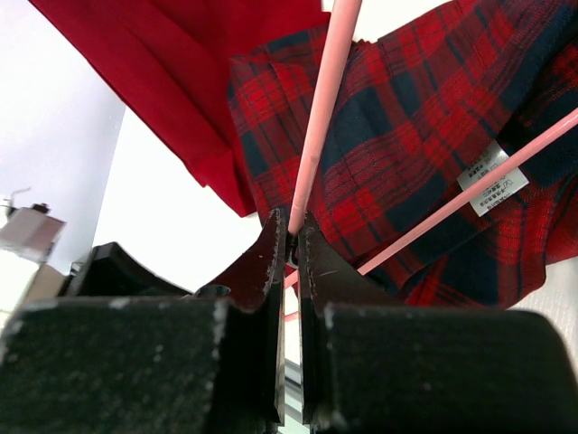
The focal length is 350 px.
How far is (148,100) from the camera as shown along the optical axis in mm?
386

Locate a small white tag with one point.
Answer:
(480, 162)

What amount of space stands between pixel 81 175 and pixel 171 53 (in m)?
0.44

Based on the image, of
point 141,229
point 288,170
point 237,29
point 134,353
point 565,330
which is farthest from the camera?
point 141,229

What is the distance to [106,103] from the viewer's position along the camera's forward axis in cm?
73.4

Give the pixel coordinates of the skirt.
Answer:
[406,108]

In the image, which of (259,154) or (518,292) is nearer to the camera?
(518,292)

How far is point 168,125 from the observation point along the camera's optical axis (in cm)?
41.7

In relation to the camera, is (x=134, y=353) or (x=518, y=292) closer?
(x=134, y=353)

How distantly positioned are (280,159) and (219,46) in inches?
7.56

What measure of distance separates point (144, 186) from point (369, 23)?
45.4 cm

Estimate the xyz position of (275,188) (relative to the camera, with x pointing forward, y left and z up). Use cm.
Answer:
(34.7, 1.2, 2.4)

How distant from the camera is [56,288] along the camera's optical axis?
206 millimetres

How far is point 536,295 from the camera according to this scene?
0.25m

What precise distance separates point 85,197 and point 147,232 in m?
0.22

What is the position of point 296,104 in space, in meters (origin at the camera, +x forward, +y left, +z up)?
(0.360, -0.009, 0.110)

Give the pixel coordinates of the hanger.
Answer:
(322, 112)

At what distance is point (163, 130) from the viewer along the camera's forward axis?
1.374 feet

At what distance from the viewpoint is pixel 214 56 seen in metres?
0.43

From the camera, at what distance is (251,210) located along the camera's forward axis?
458 mm
